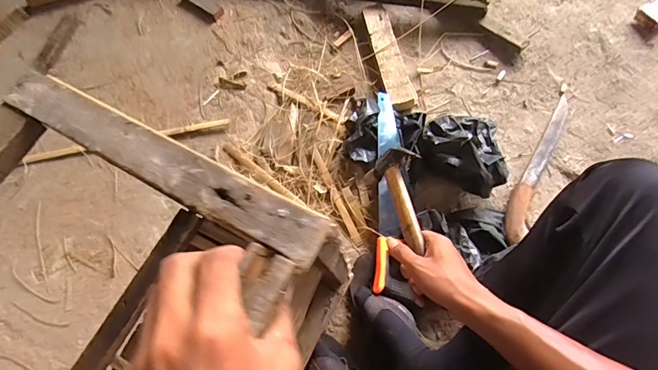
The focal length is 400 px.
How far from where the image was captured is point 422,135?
2.611 feet

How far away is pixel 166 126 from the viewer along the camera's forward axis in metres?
0.866

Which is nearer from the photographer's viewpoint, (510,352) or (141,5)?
(510,352)

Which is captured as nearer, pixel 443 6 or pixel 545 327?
pixel 545 327

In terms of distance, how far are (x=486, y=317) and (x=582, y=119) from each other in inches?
24.89

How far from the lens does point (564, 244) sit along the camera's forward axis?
1.553 ft

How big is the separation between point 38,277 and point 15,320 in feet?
0.269

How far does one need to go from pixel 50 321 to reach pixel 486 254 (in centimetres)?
82.5

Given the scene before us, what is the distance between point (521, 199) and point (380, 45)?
44.3 cm

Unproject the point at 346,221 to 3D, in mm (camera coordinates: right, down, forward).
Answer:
(36, 73, 799)

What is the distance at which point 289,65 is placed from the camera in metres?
0.918

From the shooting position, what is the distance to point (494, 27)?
2.946 ft

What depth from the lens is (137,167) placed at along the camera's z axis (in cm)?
27.2

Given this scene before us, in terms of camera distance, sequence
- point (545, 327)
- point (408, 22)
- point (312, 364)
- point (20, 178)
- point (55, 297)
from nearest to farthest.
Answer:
point (545, 327)
point (312, 364)
point (55, 297)
point (20, 178)
point (408, 22)

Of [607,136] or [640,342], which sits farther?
[607,136]

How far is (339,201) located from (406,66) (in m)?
0.341

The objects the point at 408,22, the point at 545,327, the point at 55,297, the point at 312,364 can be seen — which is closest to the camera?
the point at 545,327

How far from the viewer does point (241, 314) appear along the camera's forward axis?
201 millimetres

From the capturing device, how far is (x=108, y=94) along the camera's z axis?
0.904m

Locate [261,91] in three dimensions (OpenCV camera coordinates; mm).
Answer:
(-148, -204, 883)

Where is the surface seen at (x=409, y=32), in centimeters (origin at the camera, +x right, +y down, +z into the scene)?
(18.4, -34.5, 91.0)

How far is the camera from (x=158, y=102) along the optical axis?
2.910 feet

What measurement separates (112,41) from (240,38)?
0.302m
